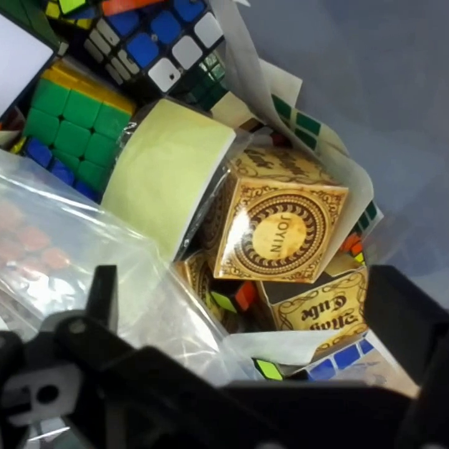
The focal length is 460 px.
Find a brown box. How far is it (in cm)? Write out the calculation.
Position in the image: (276, 207)
Opposite edges: (216, 199), (329, 239)
Size in pixels = √((329 - 216)² + (239 - 199)²) = 120 px
Real size ≈ 6.2 cm
Depth = focal length × real size / size in pixels = 460 × 6.2 / 120 = 23.8 cm
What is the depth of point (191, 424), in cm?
7.7
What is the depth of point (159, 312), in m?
0.24
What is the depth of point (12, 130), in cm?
27.2
